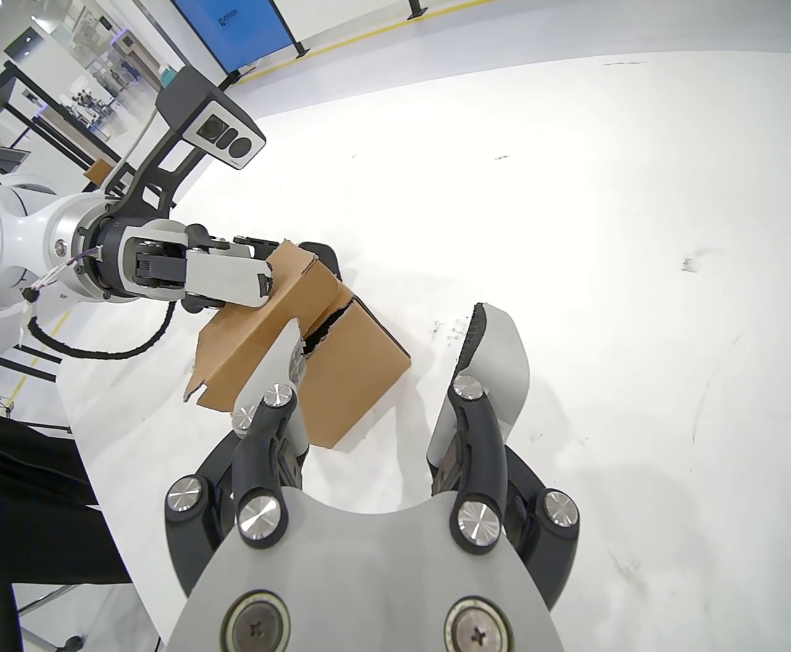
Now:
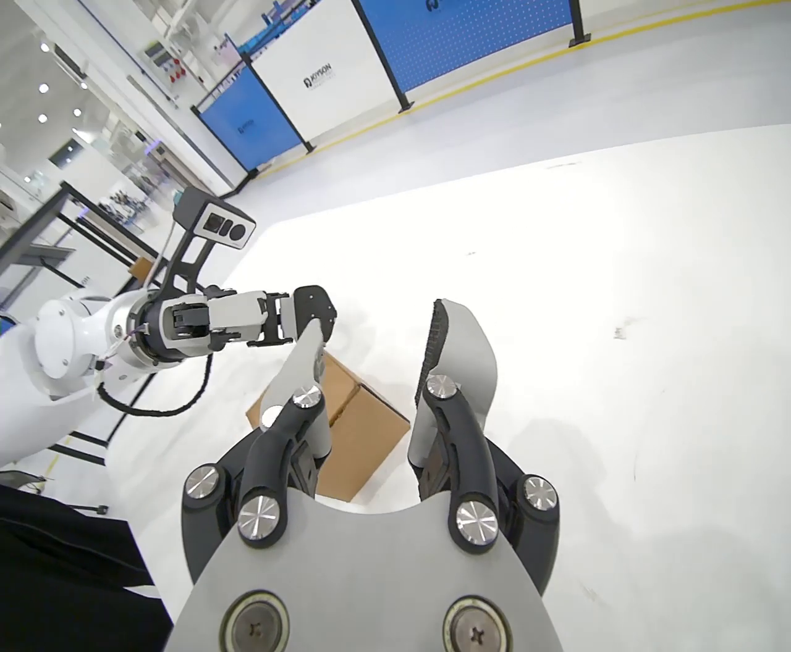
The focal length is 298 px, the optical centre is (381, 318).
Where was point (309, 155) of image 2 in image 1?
[301, 60]
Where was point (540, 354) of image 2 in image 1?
[582, 284]
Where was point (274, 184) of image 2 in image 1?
[258, 90]
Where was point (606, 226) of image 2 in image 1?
[677, 138]
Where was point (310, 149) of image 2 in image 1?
[302, 52]
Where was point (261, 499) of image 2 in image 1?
on the gripper
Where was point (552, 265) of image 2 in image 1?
[604, 179]
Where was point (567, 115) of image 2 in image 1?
[598, 45]
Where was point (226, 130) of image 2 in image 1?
[204, 22]
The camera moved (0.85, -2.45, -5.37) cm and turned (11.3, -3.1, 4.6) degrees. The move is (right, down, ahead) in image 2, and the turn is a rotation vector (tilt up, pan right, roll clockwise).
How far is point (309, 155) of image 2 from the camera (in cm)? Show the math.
Match in image 1: (301, 60)
Lens distortion: too large to triangulate
Depth ≈ 341.2 cm
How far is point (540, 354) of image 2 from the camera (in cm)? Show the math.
Match in image 1: (582, 284)
Lens distortion: too large to triangulate
Depth ≈ 22.2 cm
